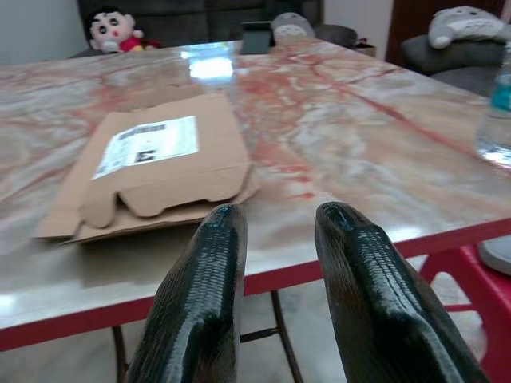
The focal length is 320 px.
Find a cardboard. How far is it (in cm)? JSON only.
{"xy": [174, 191], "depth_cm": 25.2}
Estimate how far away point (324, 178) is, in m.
0.29
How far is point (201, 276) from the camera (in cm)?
6.1
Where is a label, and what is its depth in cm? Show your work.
Location: (156, 141)
Opposite edges: (103, 155), (196, 131)
Size in pixels = sqrt((196 - 103)^2 + (155 - 131)^2) = 96 px
Real size: about 9.9 cm
Distance from the camera = focal length * real size / size in pixels = 320 * 9.9 / 96 = 33.0 cm
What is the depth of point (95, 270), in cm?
21.2
